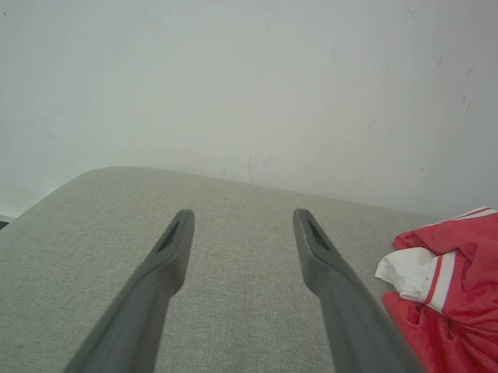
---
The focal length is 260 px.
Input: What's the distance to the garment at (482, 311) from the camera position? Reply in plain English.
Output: Looks like 189 millimeters.
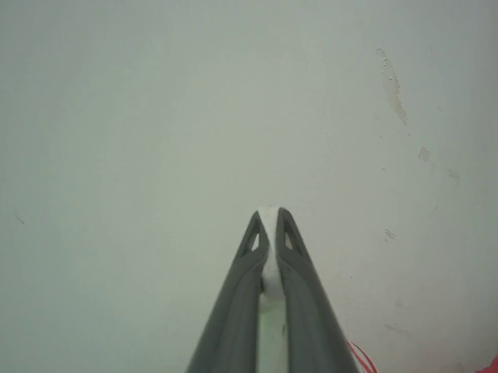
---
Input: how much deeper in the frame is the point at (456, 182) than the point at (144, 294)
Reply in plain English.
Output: I'd say 41 millimeters.
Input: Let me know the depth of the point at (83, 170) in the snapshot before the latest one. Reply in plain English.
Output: Depth: 641 millimeters.
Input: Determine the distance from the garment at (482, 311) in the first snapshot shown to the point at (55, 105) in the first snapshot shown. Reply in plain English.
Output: approx 766 millimeters
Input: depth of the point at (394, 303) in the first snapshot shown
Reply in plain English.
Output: Roughly 233 millimeters.
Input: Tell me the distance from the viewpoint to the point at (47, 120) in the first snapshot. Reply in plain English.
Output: Estimated at 580 millimeters.
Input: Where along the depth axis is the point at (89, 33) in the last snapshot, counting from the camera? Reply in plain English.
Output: Roughly 246 millimeters from the viewpoint.
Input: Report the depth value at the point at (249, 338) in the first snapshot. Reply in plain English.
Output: I'd estimate 204 millimeters.
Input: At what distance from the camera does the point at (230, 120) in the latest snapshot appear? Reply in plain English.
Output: It's about 273 millimeters away.
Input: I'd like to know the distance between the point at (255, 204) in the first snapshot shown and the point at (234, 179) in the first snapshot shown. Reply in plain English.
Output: Close to 242 millimeters.
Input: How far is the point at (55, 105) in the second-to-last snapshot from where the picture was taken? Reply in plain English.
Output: The depth is 560 millimeters.
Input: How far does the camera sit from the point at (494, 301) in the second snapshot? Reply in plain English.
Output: 235 millimeters.
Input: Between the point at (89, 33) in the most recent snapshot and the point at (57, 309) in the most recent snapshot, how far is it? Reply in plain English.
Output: About 237 millimeters.
